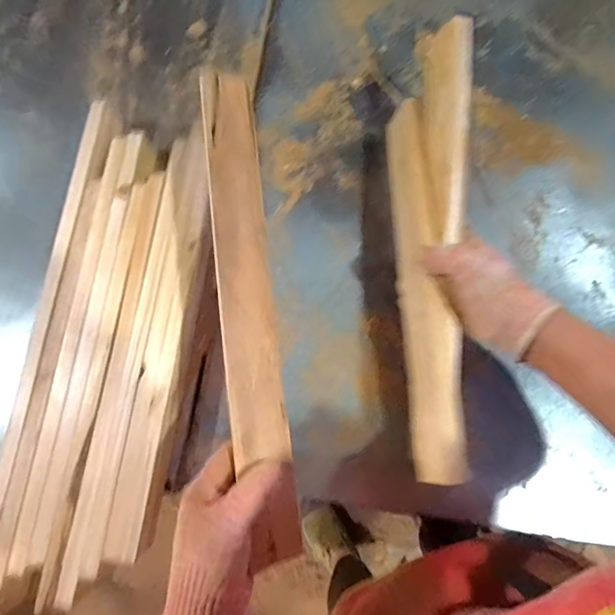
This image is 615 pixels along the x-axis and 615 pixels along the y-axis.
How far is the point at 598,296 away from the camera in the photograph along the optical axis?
1.851 feet

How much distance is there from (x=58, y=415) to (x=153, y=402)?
107 millimetres

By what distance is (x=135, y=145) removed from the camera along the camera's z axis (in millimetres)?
571

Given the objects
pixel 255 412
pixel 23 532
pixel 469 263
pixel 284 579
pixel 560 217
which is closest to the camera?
pixel 255 412

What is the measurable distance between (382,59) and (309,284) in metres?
0.343

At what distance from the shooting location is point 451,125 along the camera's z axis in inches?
19.21

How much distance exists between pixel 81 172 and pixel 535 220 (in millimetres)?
583

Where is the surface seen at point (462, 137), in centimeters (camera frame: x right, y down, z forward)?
(16.2, -17.7, 47.4)

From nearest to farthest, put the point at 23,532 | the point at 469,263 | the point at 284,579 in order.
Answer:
1. the point at 469,263
2. the point at 23,532
3. the point at 284,579

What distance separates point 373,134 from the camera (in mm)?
600

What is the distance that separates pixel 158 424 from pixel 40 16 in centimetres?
63.2

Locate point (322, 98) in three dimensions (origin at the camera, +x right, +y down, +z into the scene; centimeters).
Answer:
(2.0, -28.7, 62.6)

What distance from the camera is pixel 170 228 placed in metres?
0.545

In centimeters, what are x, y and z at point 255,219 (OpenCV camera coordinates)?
(-5.0, -8.5, 43.9)

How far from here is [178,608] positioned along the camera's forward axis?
330 millimetres

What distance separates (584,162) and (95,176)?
0.631 m

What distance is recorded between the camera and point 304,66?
0.644 meters

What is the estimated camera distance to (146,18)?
0.668 m

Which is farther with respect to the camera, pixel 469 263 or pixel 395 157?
pixel 395 157

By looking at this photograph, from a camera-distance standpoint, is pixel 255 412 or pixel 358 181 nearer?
pixel 255 412

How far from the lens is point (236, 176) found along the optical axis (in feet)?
1.452

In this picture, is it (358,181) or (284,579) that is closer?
(358,181)

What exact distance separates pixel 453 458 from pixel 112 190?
1.602 ft
